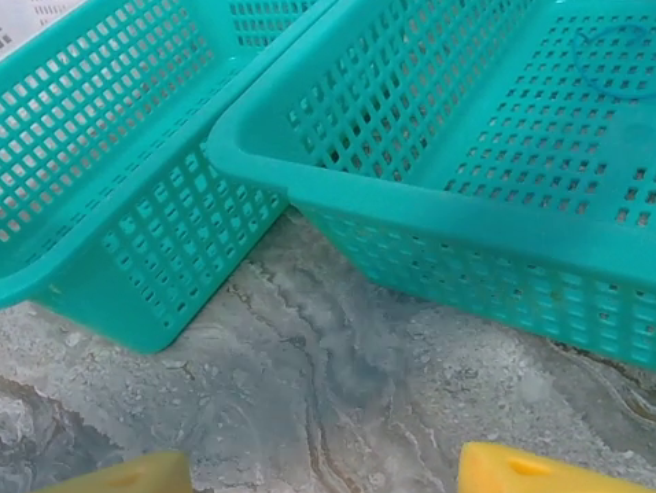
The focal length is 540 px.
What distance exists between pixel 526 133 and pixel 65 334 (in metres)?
0.30

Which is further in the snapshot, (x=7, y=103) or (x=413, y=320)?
(x=7, y=103)

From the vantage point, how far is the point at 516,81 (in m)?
0.36

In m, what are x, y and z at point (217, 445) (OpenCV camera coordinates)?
(-0.051, 0.092, 0.242)

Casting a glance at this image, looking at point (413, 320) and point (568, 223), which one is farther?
point (413, 320)

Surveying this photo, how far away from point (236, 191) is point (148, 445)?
13.5 cm

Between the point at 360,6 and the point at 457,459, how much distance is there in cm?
21.6

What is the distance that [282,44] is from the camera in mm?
259

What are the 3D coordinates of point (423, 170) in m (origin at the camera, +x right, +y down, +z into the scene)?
(0.056, -0.044, 0.317)

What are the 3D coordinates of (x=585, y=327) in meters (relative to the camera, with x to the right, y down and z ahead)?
(0.093, 0.029, 0.194)

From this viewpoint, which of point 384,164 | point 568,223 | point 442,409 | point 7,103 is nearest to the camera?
point 568,223

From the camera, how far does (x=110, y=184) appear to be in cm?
43.2

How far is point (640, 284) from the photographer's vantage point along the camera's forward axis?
12.1 centimetres

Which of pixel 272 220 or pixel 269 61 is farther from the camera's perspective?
pixel 272 220

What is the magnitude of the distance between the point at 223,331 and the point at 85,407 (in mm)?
84

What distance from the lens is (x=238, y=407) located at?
0.25 meters

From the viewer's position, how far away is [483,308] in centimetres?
22.9

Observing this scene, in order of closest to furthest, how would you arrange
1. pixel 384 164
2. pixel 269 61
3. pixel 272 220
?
pixel 269 61, pixel 384 164, pixel 272 220

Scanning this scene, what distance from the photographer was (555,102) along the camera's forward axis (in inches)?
13.01

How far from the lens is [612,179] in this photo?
0.28m

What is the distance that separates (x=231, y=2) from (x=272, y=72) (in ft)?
0.94

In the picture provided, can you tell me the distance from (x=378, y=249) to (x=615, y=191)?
0.13 metres

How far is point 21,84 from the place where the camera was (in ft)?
1.30
